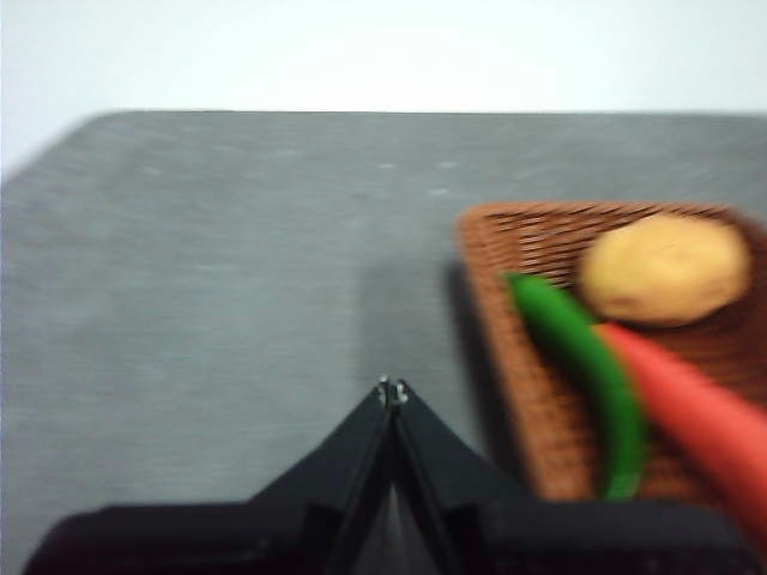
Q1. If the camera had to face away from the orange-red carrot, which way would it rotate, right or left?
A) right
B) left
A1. B)

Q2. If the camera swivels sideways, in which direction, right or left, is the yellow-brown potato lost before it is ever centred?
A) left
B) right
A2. A)

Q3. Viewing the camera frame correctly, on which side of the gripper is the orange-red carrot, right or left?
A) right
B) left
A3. A)

